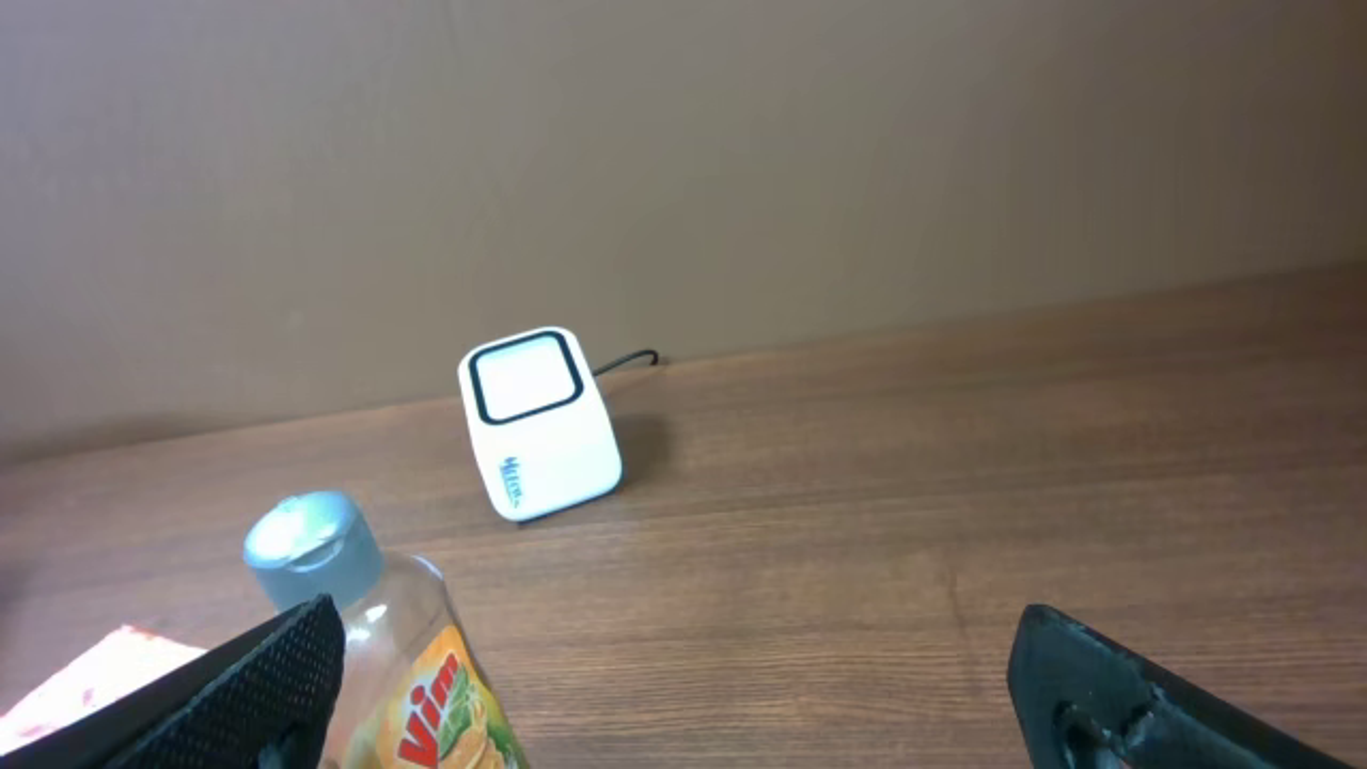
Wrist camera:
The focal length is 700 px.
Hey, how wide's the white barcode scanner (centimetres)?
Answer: 8.7 centimeters
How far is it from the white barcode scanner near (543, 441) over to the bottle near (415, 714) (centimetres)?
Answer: 24.8 centimeters
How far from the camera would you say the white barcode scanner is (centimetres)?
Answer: 44.7 centimeters
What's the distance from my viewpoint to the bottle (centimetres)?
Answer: 20.6 centimeters
